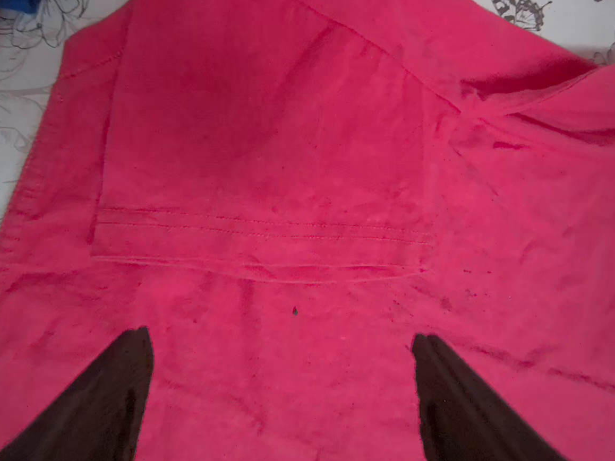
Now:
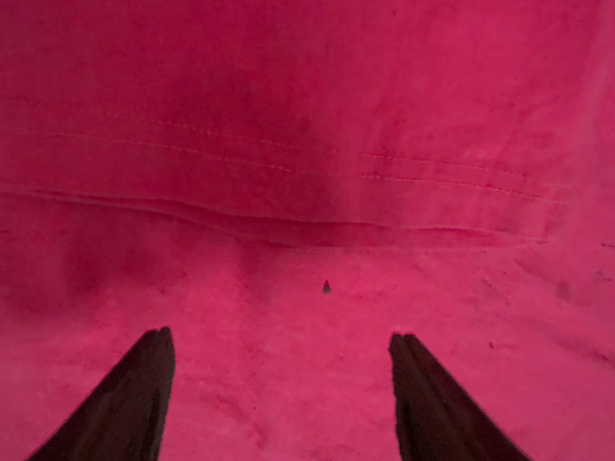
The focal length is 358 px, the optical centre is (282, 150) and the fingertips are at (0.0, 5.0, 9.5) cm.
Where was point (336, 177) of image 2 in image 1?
[295, 239]
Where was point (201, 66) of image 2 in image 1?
[217, 184]
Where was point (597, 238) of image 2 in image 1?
[460, 267]
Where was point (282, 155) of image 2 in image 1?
[263, 228]
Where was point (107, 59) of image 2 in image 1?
[169, 184]
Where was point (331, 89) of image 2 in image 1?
[287, 190]
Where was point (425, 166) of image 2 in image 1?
[345, 229]
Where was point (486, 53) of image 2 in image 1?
[369, 162]
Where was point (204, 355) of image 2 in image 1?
[221, 365]
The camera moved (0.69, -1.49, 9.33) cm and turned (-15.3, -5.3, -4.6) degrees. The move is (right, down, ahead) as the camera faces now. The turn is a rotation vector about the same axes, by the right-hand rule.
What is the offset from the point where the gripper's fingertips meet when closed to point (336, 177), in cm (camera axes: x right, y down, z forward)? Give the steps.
Match in image 1: (295, 239)
Lens distortion: small, but non-square pixels can throw off triangulation
Depth by eye ≈ 12.1 cm
Right of the camera = (x - centre x) * depth / focal length = (336 - 282) * 12.1 / 358 = 1.8 cm
Down from the camera = (y - centre y) * depth / focal length = (177 - 150) * 12.1 / 358 = 0.9 cm
From the fingertips = (right, down, depth) - fingertips = (1.8, 0.9, 12.1) - (0.0, 5.0, 9.5) = (1.8, -4.1, 2.6) cm
Between the fingers? no
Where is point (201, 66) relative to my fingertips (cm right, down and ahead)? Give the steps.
Match in image 1: (217, 184)
Lens distortion: small
Corrected for the turn = (217, 184) rotated by (15.3, 5.3, 4.6) degrees = (252, 84)
Shift in x = 252 - 201 = 51 px
Pixels from centre = 252 - 282 = -30 px
Depth = (focal length * move right - pixels from centre * move ahead) / shift = (358 * 0.69 - (-30) * 9.33) / 51 = (247.02 - (-279.9)) / 51 = 526.92 / 51 = 10.3 cm
Right of the camera = (x - centre x) * depth / focal length = (201 - 282) * 10.3 / 358 = -2.3 cm
Down from the camera = (y - centre y) * depth / focal length = (66 - 150) * 10.3 / 358 = -2.4 cm
From the fingertips = (right, down, depth) - fingertips = (-2.3, -2.4, 10.3) - (0.0, 5.0, 9.5) = (-2.3, -7.4, 0.8) cm
Between the fingers? no
